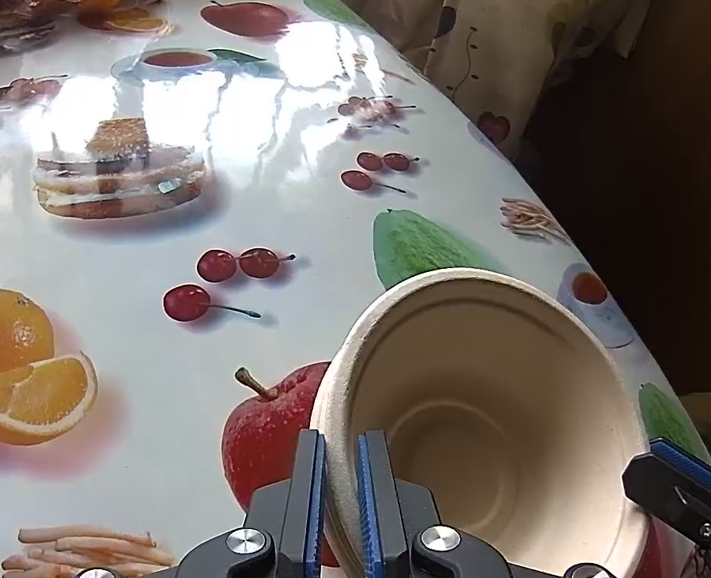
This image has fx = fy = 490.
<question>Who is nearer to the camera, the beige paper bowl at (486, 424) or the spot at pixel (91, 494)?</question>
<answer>The spot at pixel (91, 494).</answer>
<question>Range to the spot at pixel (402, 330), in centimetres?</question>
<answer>16.1 centimetres.</answer>
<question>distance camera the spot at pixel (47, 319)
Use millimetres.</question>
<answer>168 millimetres.</answer>
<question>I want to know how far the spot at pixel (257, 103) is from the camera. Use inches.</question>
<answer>12.2 inches.</answer>
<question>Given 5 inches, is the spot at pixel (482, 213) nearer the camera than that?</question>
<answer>Nope.</answer>
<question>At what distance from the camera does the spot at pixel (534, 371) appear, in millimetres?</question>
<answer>180 millimetres.</answer>
